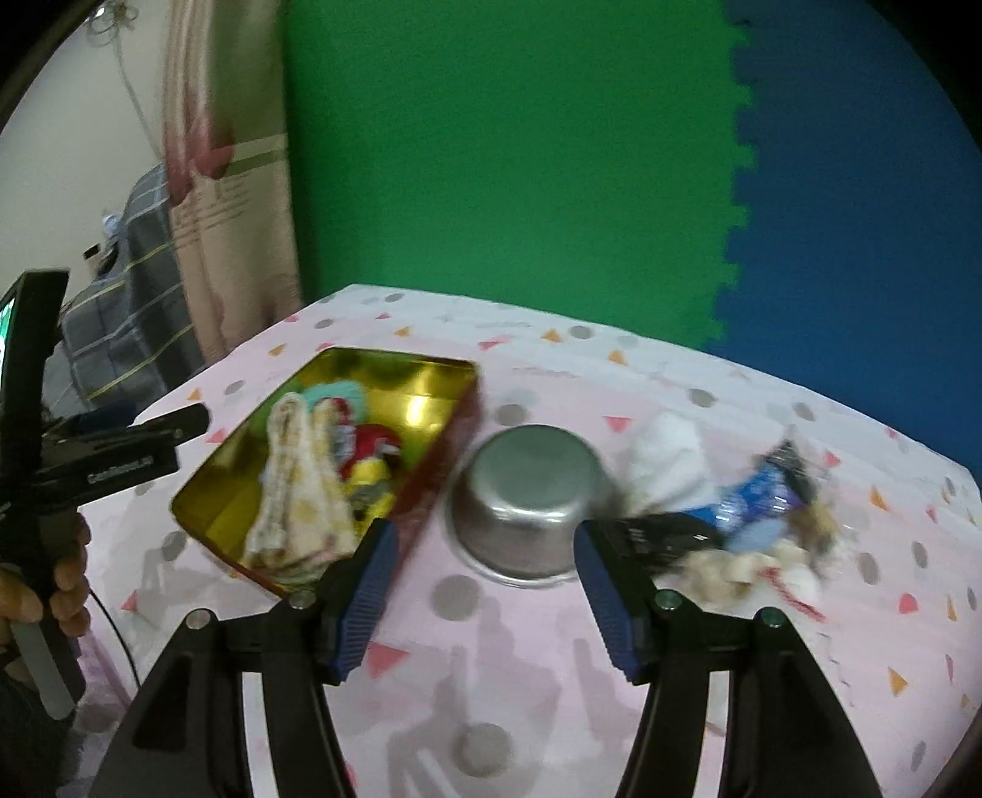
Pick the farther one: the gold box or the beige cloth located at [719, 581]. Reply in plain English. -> Of the gold box and the beige cloth located at [719, 581], the one sitting further away is the gold box.
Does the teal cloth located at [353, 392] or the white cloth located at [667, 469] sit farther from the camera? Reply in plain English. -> Comparing the teal cloth located at [353, 392] with the white cloth located at [667, 469], the object at greater depth is the teal cloth.
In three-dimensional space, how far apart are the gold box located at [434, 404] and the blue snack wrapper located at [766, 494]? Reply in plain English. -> The Euclidean distance from the gold box located at [434, 404] to the blue snack wrapper located at [766, 494] measures 0.290 meters.
